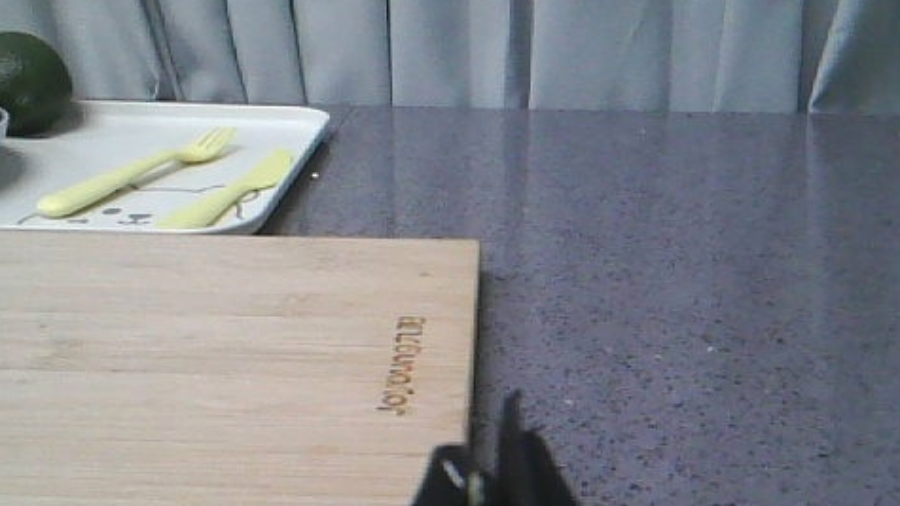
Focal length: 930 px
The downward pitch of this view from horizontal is 21 degrees.
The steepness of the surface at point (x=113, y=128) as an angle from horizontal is 2 degrees.
